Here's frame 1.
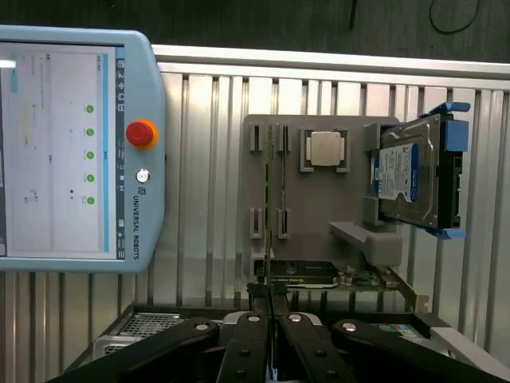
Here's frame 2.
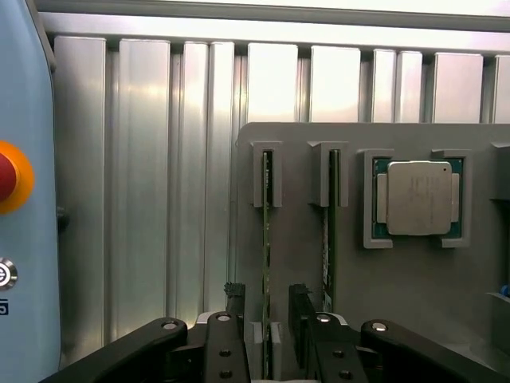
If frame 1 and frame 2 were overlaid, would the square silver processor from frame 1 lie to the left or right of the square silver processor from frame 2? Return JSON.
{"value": "left"}
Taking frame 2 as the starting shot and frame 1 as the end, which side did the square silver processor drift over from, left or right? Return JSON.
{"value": "right"}
